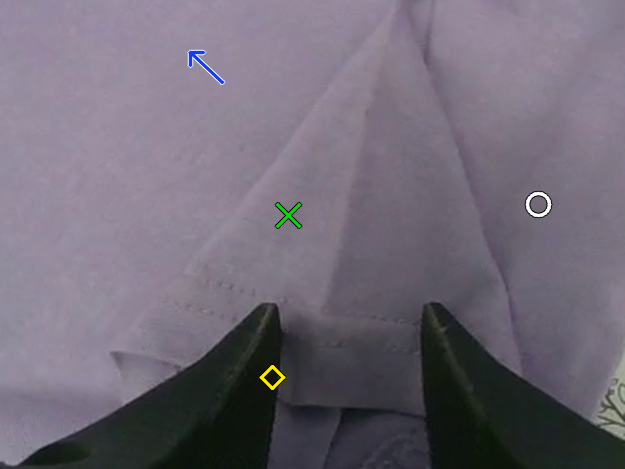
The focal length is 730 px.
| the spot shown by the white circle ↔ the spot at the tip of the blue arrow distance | 85 mm |
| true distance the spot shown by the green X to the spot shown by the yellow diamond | 33 mm |
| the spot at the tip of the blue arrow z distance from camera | 167 mm |
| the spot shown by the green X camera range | 150 mm |
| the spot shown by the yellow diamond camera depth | 138 mm |
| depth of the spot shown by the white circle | 144 mm |
